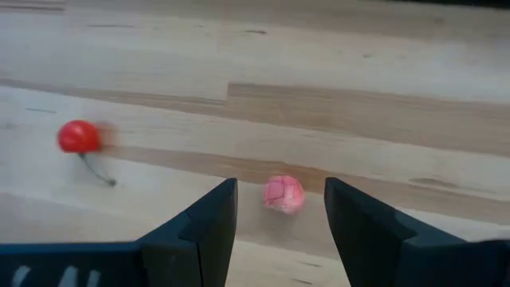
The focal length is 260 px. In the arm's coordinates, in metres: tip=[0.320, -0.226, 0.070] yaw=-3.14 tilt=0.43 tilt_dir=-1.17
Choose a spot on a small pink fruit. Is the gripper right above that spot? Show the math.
Small pink fruit: pixel (284, 194)
Going straight down, the gripper lands at: (292, 175)
Error right in the picture ≈ -0.004 m
Error up in the picture ≈ -0.011 m
Picture right, in the arm's axes = (cos(yaw), sin(yaw)) = (cos(-3.14), sin(-3.14)) = (-1.000, -0.002)
Picture up, in the arm's axes = (-sin(yaw), cos(yaw)) = (0.002, -1.000)
Move = error right × picture right + error up × picture up = -0.004 × (-1.000, -0.002) + (-0.011) × (0.002, -1.000) = (0.004, 0.011) m
Target = tip + move = (0.320, -0.226) + (0.004, 0.011) = (0.324, -0.215) m
Distance to move = √(0.004² + 0.011²) = 0.012 m
Lined up (within 0.02 m)? 0.012 < 0.02, so yes
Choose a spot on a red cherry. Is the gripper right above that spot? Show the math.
Red cherry: pixel (78, 136)
Going straight down, the gripper lands at: (292, 175)
Error right in the picture ≈ -0.159 m
Error up in the picture ≈ 0.026 m
Picture right, in the arm's axes = (cos(yaw), sin(yaw)) = (cos(-3.14), sin(-3.14)) = (-1.000, -0.002)
Picture up, in the arm's axes = (-sin(yaw), cos(yaw)) = (0.002, -1.000)
Move = error right × picture right + error up × picture up = -0.159 × (-1.000, -0.002) + 0.026 × (0.002, -1.000) = (0.159, -0.026) m
Target = tip + move = (0.320, -0.226) + (0.159, -0.026) = (0.479, -0.252) m
Distance to move = √(0.159² + (-0.026)²) = 0.161 m
Lined up (within 0.02 m)? 0.161 ≥ 0.02, so no
